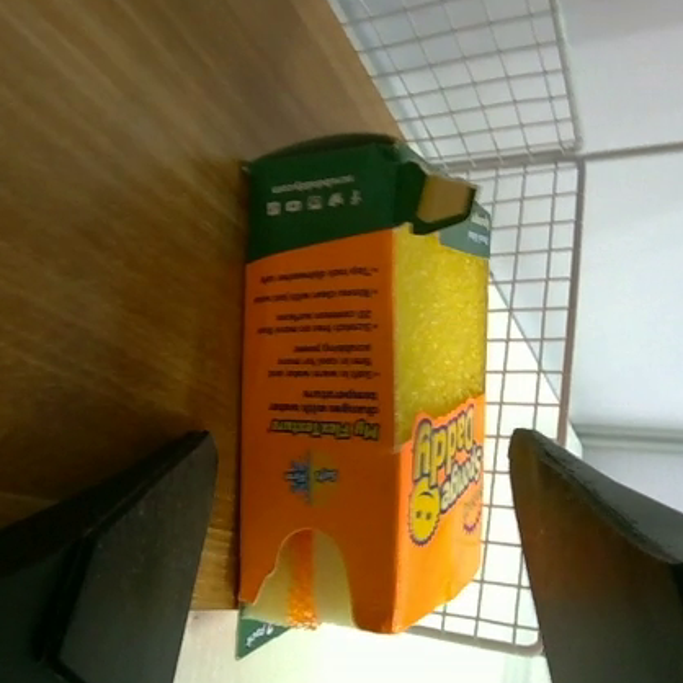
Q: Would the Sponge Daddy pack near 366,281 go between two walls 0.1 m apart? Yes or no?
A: yes
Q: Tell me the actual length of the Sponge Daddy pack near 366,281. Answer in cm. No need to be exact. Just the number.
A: 12
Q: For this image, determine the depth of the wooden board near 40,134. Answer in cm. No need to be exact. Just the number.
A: 11
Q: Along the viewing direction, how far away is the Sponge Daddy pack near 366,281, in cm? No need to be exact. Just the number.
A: 15
